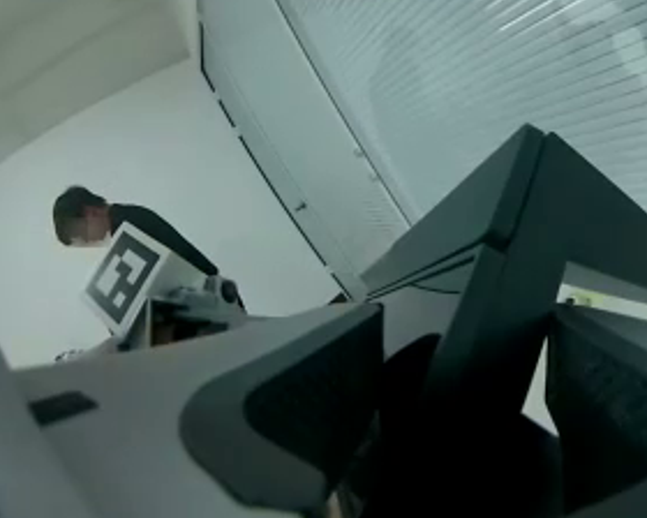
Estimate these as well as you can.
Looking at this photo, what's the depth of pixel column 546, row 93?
43.7 centimeters

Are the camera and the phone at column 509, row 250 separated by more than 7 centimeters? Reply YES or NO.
YES

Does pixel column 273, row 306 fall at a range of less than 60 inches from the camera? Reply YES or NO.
NO

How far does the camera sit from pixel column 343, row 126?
113.4 centimeters

